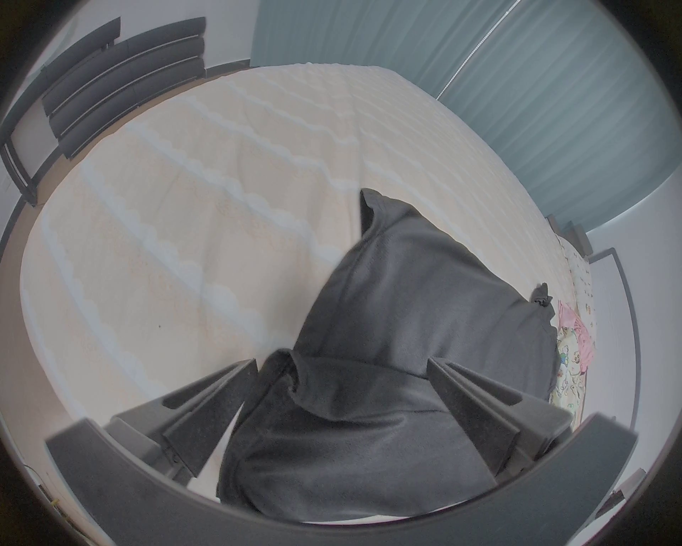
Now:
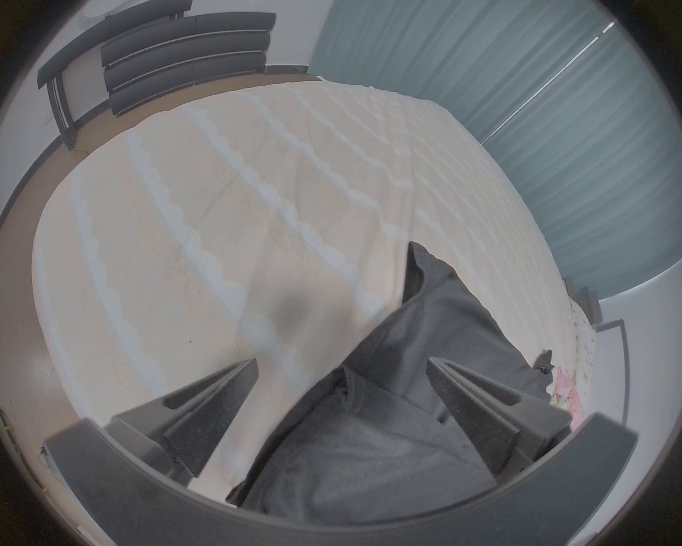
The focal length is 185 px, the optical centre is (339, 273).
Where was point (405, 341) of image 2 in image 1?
[372, 284]
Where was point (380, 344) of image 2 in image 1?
[344, 291]
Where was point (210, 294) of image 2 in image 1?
[171, 276]
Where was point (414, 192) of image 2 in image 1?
[362, 147]
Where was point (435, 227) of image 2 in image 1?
[389, 175]
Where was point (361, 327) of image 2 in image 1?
[322, 278]
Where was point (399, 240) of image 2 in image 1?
[350, 189]
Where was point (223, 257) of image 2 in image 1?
[178, 241]
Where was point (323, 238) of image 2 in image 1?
[270, 202]
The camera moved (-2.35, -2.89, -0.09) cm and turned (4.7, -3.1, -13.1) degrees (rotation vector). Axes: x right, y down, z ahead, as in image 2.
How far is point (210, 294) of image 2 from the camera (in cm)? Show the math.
Match in image 1: (171, 276)
Lens distortion: too large to triangulate
Estimated depth ≈ 10.8 cm
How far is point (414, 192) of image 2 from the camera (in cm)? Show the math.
Match in image 1: (362, 147)
Lens distortion: too large to triangulate
Estimated depth ≈ 22.8 cm
